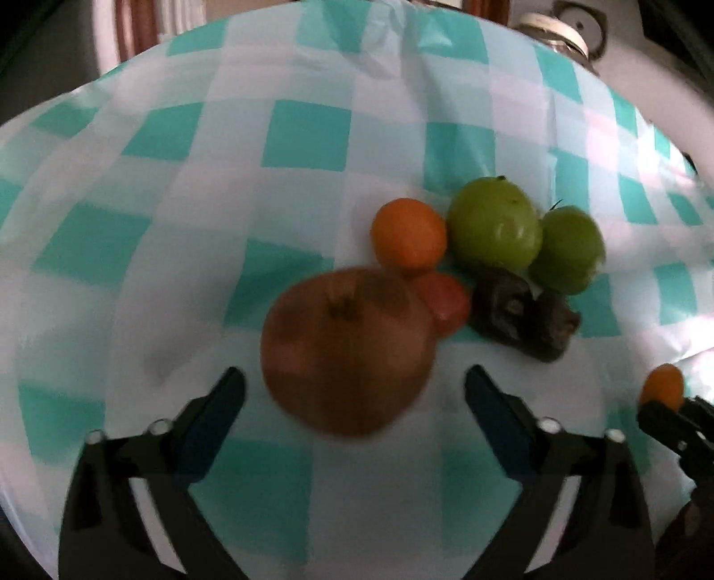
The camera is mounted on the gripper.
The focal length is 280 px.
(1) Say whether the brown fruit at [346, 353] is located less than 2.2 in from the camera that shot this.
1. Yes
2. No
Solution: 2
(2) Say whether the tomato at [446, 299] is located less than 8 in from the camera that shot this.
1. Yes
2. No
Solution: 1
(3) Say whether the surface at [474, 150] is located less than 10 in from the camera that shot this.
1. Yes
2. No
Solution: 1
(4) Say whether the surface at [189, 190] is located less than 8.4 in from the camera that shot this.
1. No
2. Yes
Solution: 2
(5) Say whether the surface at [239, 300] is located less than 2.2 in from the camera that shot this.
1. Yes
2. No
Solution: 2
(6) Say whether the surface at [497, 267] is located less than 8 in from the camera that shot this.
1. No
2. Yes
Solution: 2
